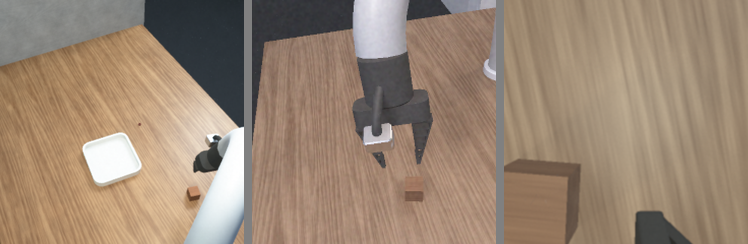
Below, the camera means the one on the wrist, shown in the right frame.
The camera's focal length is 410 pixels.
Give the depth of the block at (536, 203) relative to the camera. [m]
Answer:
0.169
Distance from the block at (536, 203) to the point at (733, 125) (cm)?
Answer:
9.7
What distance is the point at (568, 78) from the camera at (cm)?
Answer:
19.7
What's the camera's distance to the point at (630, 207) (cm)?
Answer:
20.0
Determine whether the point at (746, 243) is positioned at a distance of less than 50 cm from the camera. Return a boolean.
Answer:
true
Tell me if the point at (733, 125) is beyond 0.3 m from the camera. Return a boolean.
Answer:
false
